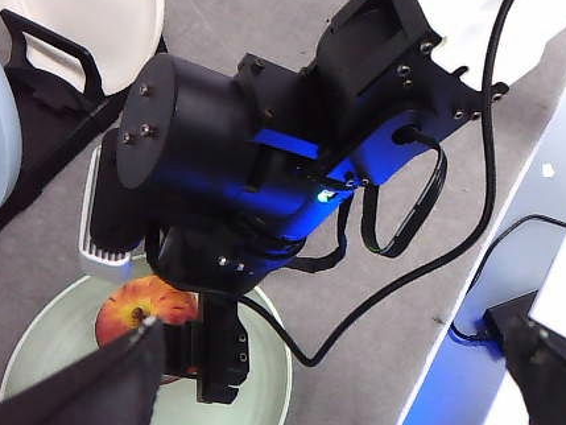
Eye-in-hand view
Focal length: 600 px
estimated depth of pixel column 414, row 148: 25.4 cm.
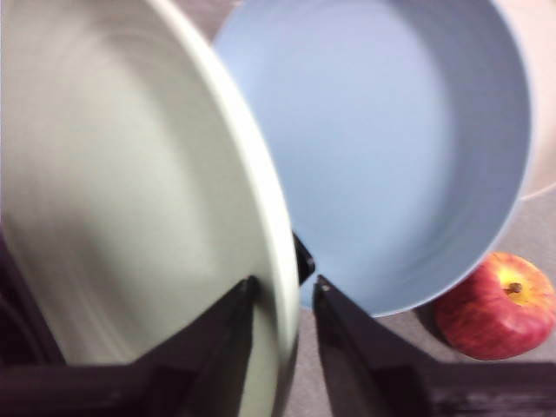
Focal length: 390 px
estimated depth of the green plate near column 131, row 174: 18.4 cm.
